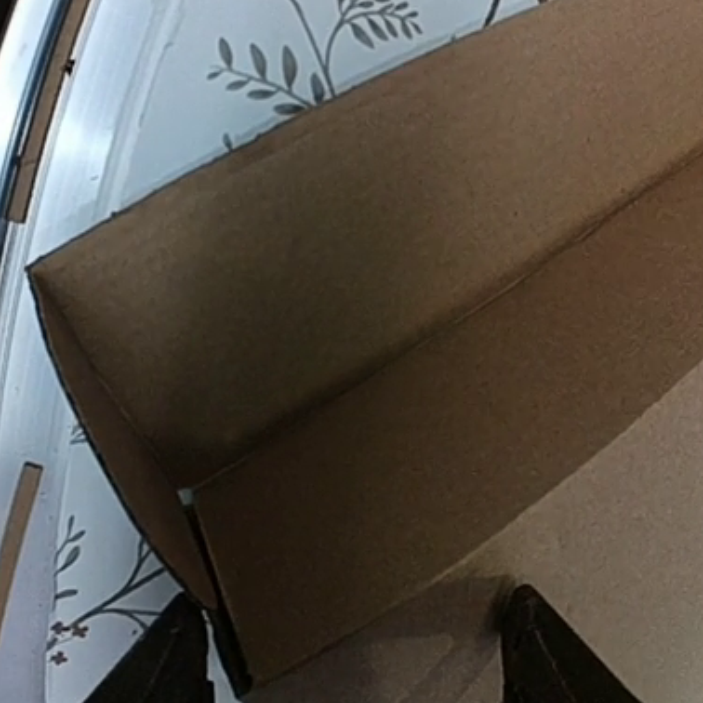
(1) How much should the hand move in the plane perpendicular to the gripper's axis to point right at the box @ (560, 315)?
Solution: 5 cm to the right, then 3 cm up
(2) Hey, is the hand aimed at the small tan strip @ (32, 473) to within about 3.2 cm?
Solution: No
(3) how far till the fingertips are even with the small tan strip @ (32, 473)
Solution: About 4 cm
(4) What's the forward offset of the box @ (560, 315) from the fingertips along the tool axis?
Solution: About 6 cm
